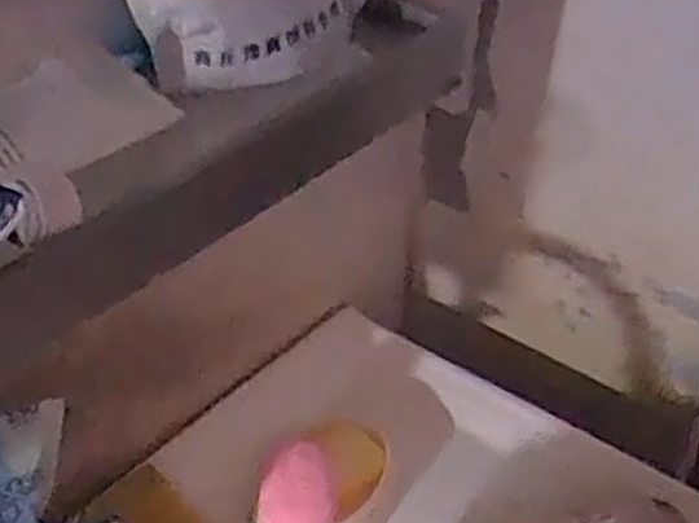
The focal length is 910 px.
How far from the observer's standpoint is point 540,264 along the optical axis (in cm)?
74.4

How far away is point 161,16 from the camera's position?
451 millimetres

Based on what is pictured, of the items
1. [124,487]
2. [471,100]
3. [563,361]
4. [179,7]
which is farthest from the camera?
[563,361]

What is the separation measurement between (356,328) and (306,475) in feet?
0.709

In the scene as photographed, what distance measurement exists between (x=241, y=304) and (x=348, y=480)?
0.517 ft

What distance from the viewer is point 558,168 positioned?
2.209 feet

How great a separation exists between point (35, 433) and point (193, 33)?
0.781 ft

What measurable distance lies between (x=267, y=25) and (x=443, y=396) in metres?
0.357

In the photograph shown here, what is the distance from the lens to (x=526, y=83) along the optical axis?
67.2cm

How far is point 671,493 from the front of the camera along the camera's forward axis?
2.113 feet

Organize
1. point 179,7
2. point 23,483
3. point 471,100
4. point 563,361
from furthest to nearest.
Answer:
1. point 563,361
2. point 471,100
3. point 23,483
4. point 179,7

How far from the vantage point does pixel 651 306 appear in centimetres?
69.0

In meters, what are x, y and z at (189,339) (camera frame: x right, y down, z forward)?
(-0.119, 0.058, 0.675)

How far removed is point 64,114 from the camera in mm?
454

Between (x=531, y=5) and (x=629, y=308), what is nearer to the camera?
(x=531, y=5)

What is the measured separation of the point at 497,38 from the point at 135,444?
383 mm

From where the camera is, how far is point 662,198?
64.5cm

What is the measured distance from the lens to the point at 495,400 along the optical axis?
28.15 inches

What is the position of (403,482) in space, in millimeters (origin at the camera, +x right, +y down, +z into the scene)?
(43, 176, 715)

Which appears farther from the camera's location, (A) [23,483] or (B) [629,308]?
(B) [629,308]

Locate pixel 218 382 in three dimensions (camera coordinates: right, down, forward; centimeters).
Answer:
(-10.1, 9.3, 69.6)

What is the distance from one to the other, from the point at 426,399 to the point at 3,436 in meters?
0.346

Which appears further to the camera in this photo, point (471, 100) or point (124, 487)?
point (471, 100)
